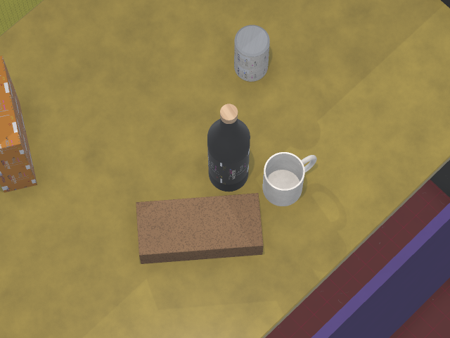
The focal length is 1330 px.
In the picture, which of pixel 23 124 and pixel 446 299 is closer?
pixel 23 124

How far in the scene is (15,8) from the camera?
115.71 inches

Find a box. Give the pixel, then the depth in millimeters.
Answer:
(199,228), 2434 millimeters

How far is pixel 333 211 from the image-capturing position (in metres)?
2.507

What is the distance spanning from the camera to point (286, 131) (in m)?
2.563

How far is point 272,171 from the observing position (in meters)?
2.524

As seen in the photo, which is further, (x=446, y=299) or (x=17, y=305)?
(x=446, y=299)

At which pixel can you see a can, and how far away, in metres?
[251, 53], 2.485 metres

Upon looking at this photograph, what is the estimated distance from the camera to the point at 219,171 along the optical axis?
242.6 cm

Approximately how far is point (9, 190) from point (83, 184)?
13.9cm

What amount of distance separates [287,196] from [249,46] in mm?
291

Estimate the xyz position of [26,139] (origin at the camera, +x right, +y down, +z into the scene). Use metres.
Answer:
(-0.375, -0.056, 2.517)

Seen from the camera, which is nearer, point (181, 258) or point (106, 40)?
point (181, 258)

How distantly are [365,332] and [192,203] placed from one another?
50.1 cm

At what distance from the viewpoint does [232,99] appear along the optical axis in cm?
258.5

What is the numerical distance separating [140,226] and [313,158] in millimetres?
341

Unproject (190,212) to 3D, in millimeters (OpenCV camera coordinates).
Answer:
(-63, 79, 2444)

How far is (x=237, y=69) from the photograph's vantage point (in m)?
2.574

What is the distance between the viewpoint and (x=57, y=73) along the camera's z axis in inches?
102.53
